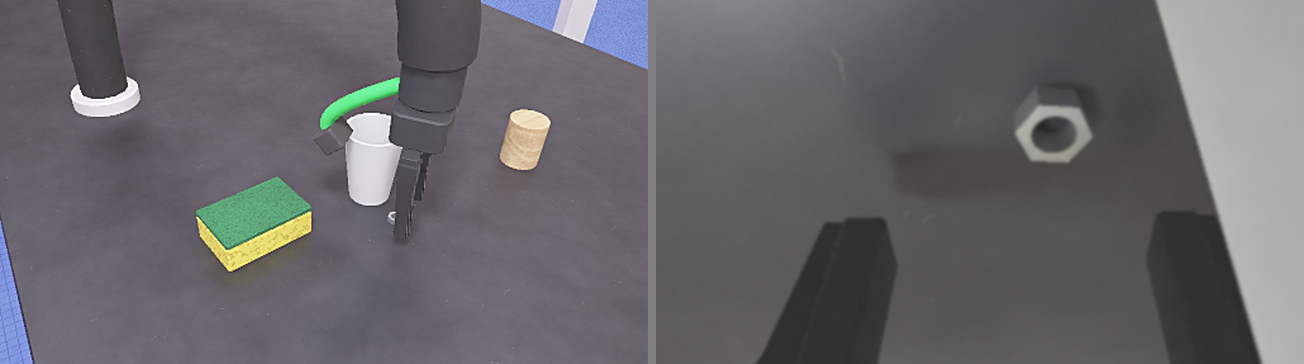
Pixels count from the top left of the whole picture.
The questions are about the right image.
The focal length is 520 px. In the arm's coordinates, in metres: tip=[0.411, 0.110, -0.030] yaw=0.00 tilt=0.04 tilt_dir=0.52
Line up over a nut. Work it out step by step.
Nut: at (1052, 140)
Where the gripper would land: (1017, 171)
Error right in the image ≈ 0.007 m
Error up in the image ≈ 0.010 m
Image right, in the arm's axes = (cos(yaw), sin(yaw)) = (cos(0.00), sin(0.00)) = (1.000, 0.000)
Image up, in the arm's axes = (-sin(yaw), cos(yaw)) = (0.000, 1.000)
Move = error right × image right + error up × image up = 0.007 × (1.000, 0.000) + 0.010 × (0.000, 1.000) = (0.007, 0.010) m
New position = tip + move = (0.411, 0.110) + (0.007, 0.010) = (0.418, 0.120) m
Distance to move = √(0.007² + 0.010²) = 0.012 m
Lined up before the move (within 0.02 m)? 0.012 < 0.02, so yes
